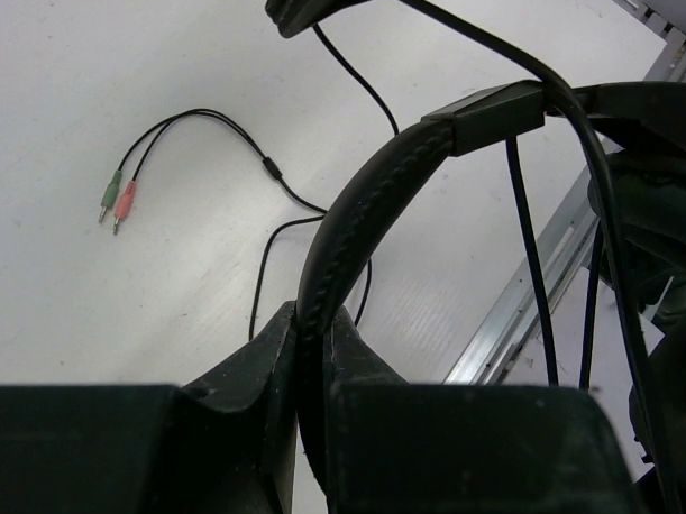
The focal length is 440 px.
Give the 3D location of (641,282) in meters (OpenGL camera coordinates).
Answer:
(0.290, -0.025, -0.431)

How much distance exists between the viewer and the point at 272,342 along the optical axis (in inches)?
4.21

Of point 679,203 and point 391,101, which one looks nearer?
point 679,203

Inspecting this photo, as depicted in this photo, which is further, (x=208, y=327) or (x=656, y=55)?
(x=656, y=55)

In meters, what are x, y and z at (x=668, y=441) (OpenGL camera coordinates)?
(0.113, -0.064, -0.154)

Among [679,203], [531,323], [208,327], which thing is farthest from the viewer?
[531,323]

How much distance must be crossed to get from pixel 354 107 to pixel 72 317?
1.003 feet

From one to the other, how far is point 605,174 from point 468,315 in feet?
0.955

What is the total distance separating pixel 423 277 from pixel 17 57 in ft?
1.328

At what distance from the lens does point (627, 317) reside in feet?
0.403

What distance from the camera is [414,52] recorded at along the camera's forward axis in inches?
17.97

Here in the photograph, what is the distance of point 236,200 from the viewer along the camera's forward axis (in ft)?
1.249

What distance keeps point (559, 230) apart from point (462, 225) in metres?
0.102

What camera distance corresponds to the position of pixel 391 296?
0.384 metres

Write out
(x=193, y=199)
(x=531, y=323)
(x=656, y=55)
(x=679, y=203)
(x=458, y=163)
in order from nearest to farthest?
(x=679, y=203) < (x=193, y=199) < (x=531, y=323) < (x=458, y=163) < (x=656, y=55)

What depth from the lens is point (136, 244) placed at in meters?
0.355

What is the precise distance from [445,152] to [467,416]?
0.289 ft

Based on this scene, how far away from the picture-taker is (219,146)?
390 millimetres

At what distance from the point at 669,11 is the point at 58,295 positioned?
2.465 feet

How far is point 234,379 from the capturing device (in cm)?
8.3

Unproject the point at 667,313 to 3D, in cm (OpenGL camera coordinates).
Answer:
(31.9, -5.6, -43.5)

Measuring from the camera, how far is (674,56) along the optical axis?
0.530m

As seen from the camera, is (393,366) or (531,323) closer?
(393,366)
